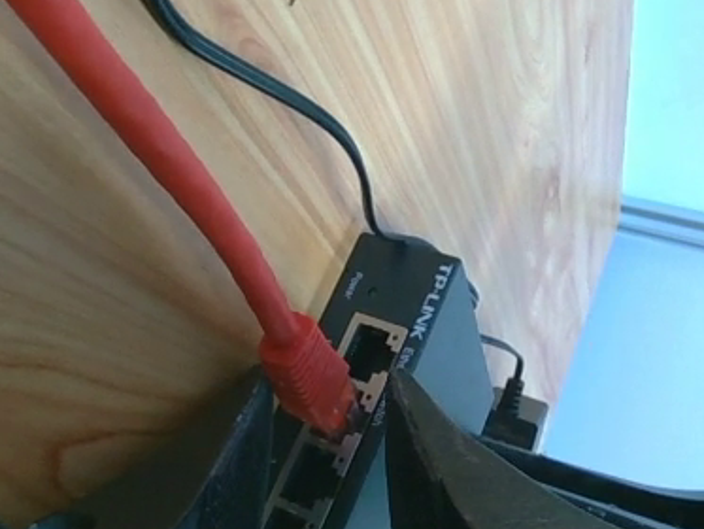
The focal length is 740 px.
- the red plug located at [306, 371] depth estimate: 136mm
